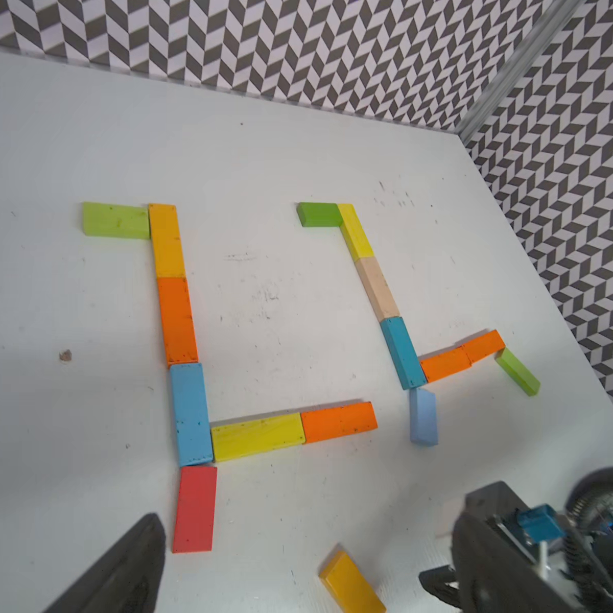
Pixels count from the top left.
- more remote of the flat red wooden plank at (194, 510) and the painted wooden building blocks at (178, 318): The painted wooden building blocks.
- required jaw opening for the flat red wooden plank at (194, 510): 1.2 inches.
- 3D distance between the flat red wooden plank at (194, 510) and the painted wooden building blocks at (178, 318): 6.4 inches.
